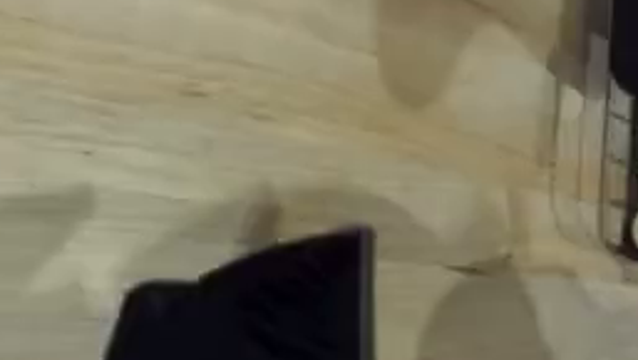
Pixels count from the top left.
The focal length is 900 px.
Q: Camera-to-pixel x=636, y=331 range?
(A) 8.9 cm
(B) 30.4 cm
(C) 56.3 cm
(D) 16.4 cm
A: (C) 56.3 cm
Q: Camera-to-pixel x=98, y=194 range?
(A) 22.5 cm
(B) 15.9 cm
(C) 32.0 cm
(D) 45.3 cm
A: (C) 32.0 cm
Q: Camera-to-pixel x=90, y=336 range?
(A) 63.3 cm
(B) 126.7 cm
(C) 31.6 cm
A: (C) 31.6 cm
Q: Camera-to-pixel x=448, y=142 range?
(A) 29.2 cm
(B) 19.0 cm
(C) 44.8 cm
A: (C) 44.8 cm
Q: Camera-to-pixel x=224, y=1 range?
(A) 22.4 cm
(B) 57.9 cm
(C) 14.0 cm
(D) 36.0 cm
A: (D) 36.0 cm
Q: Camera-to-pixel x=130, y=140 range?
(A) 58.5 cm
(B) 18.6 cm
(C) 33.0 cm
(D) 103.8 cm
A: (C) 33.0 cm
